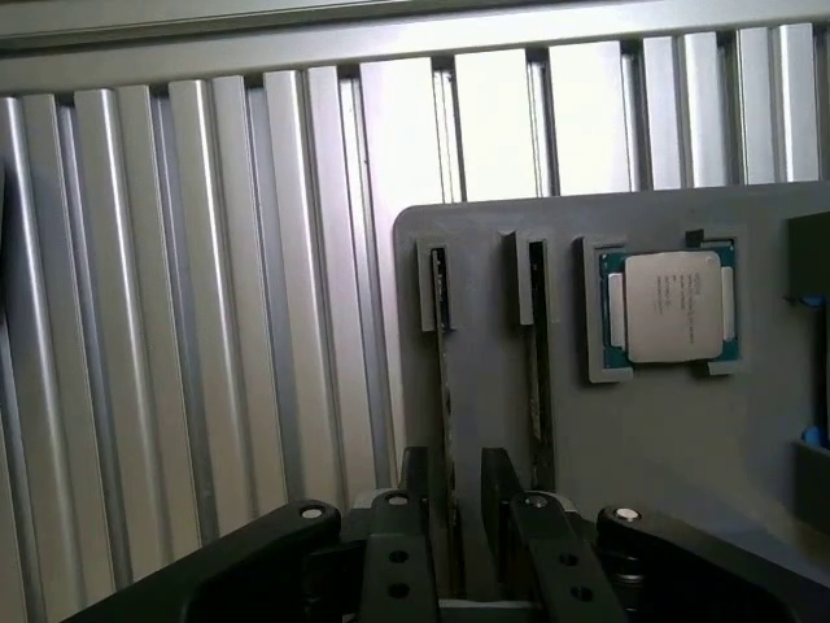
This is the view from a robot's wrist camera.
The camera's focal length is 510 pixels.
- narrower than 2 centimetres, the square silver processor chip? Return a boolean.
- false
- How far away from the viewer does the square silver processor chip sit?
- about 19.5 centimetres
